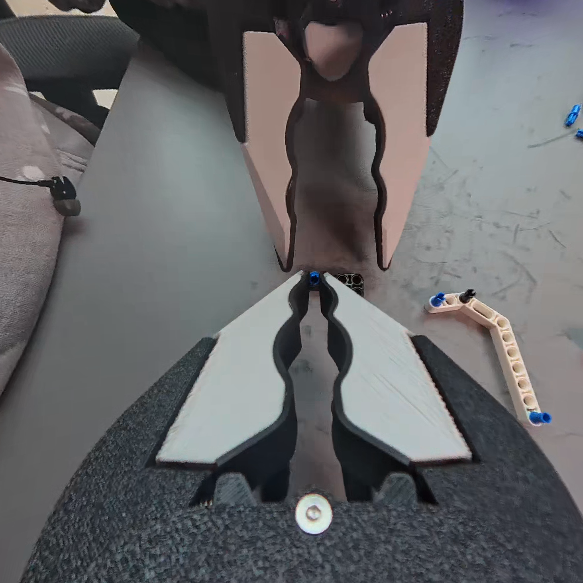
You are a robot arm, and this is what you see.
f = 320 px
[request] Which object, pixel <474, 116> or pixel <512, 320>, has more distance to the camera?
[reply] Pixel <474, 116>, I'd say.
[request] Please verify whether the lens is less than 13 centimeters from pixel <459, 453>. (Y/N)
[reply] Y
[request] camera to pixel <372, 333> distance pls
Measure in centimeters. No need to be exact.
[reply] Pixel <372, 333> sits about 10 centimeters away.
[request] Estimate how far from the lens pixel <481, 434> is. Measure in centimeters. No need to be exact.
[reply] Estimated at 6 centimeters.
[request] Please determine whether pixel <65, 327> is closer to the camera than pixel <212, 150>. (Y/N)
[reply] Y
